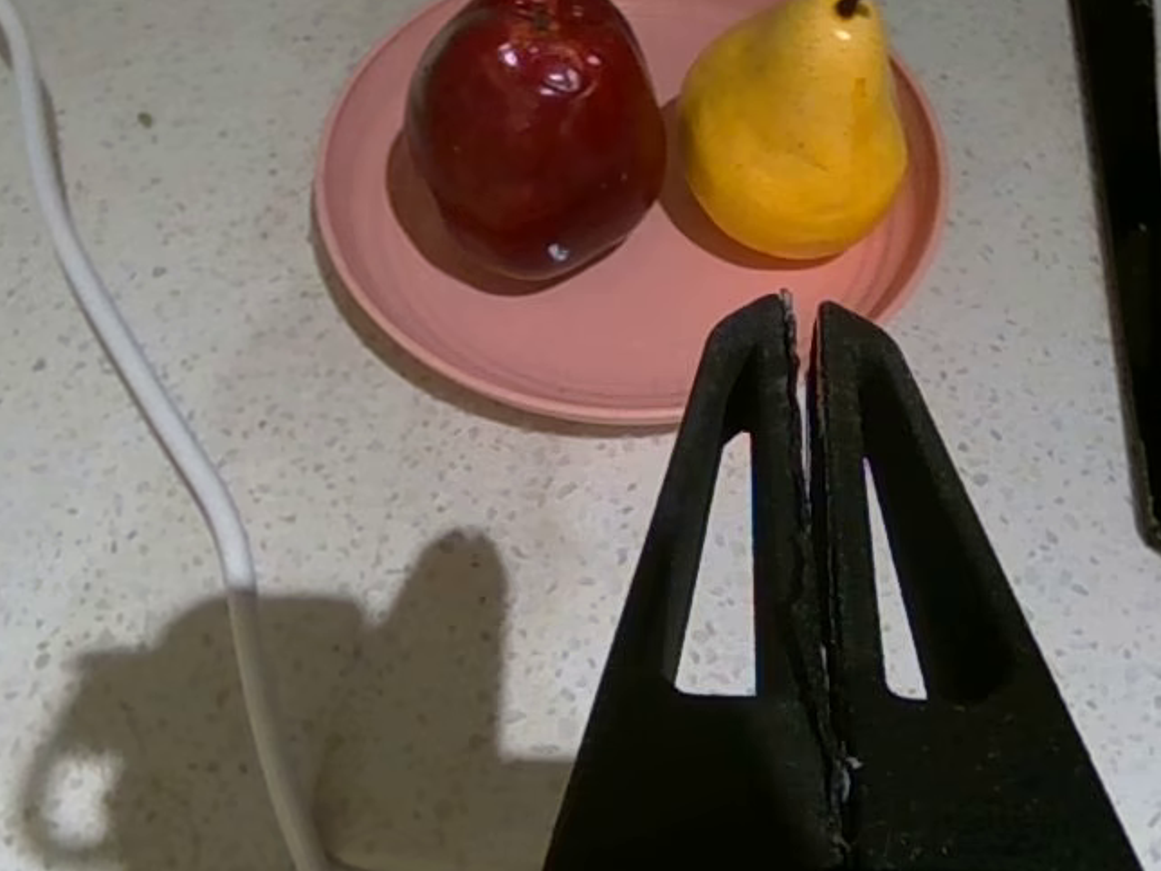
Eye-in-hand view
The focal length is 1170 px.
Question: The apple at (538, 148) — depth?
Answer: Depth: 31.0 centimetres.

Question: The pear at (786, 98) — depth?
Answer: Depth: 31.7 centimetres.

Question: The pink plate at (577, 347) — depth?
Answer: Depth: 34.0 centimetres.

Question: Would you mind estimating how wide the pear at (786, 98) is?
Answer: Close to 6.1 centimetres.

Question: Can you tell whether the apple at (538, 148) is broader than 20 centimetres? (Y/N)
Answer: N

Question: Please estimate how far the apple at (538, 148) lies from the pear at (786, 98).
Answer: My estimate is 6.9 centimetres.

